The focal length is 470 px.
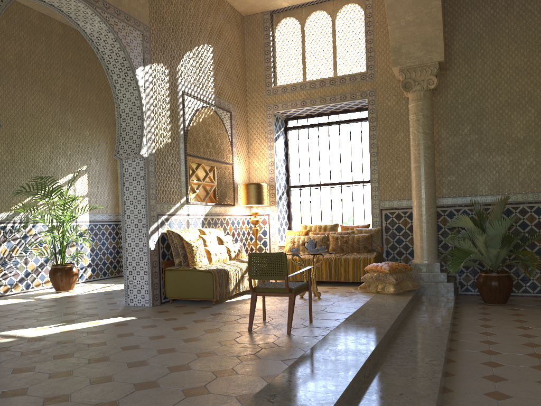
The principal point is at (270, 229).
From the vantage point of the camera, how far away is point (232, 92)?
529 inches

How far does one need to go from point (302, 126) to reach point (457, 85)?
15.2 feet

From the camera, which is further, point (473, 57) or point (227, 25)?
point (227, 25)

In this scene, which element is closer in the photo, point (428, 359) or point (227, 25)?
point (428, 359)

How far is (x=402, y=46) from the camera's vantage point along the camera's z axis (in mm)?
11375

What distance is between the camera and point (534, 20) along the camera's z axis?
36.9 ft

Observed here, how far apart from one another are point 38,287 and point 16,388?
9.12 meters

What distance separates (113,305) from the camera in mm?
10159

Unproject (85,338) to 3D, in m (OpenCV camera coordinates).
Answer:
(-2.81, 1.66, 7.11)

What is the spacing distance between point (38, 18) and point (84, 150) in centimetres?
390

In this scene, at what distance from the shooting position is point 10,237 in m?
12.4

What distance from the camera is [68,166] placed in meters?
14.3

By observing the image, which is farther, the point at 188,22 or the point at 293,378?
the point at 188,22

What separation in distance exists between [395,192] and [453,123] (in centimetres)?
223

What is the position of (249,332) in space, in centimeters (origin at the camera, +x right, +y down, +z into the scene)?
(-32, 157, 709)

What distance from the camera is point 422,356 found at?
617 cm

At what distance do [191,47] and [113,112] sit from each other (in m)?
5.90

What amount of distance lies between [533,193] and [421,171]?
2.74 metres

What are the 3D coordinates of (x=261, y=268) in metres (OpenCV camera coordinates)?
(-0.13, 0.60, 7.14)

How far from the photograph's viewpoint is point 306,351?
595 centimetres

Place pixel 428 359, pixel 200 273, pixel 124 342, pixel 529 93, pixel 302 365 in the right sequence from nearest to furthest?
pixel 302 365 < pixel 428 359 < pixel 124 342 < pixel 200 273 < pixel 529 93

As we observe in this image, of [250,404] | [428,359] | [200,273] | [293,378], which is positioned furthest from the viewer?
[200,273]

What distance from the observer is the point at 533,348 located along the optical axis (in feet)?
23.0
